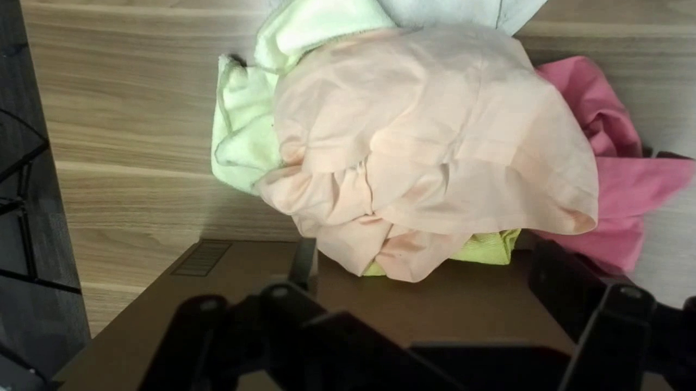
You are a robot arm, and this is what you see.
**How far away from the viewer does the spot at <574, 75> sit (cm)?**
37

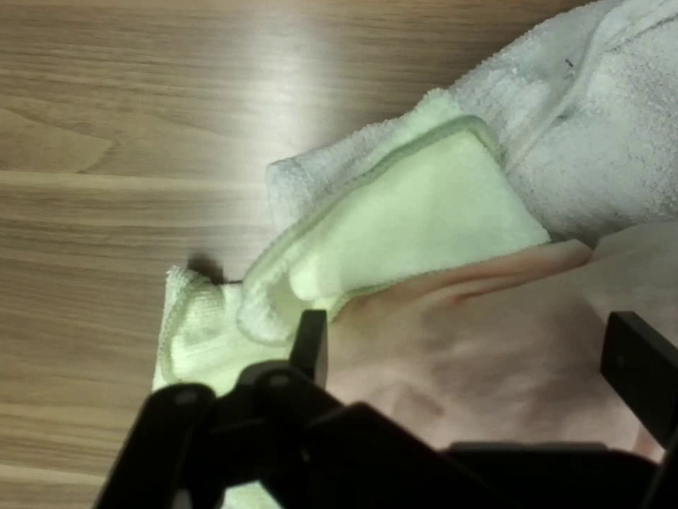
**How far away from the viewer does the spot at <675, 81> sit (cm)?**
22

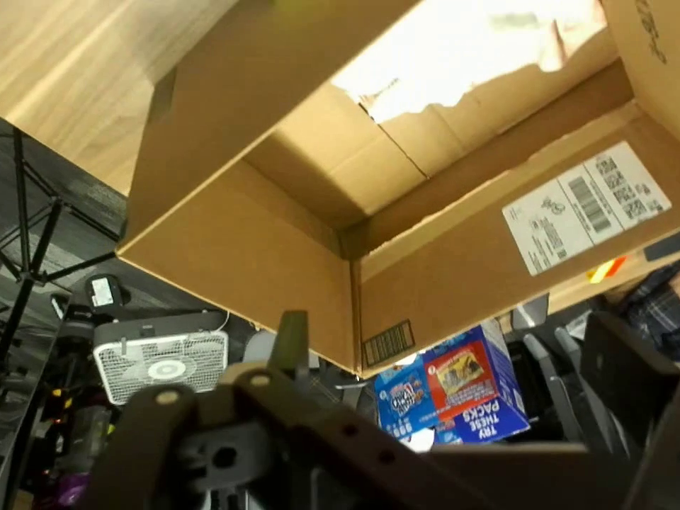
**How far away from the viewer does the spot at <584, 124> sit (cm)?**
64

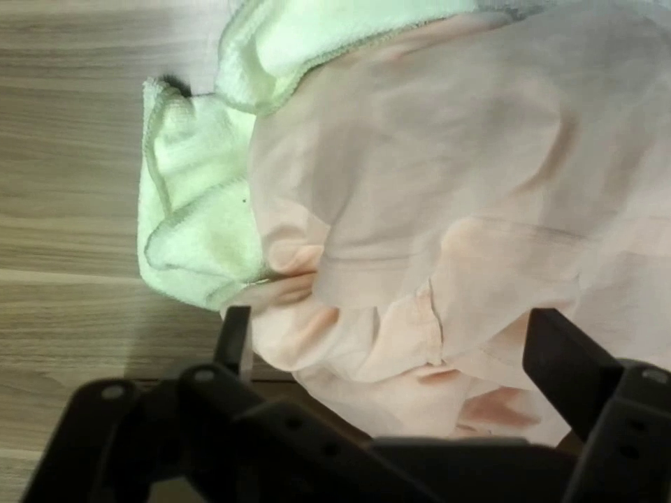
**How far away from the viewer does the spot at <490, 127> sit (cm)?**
20

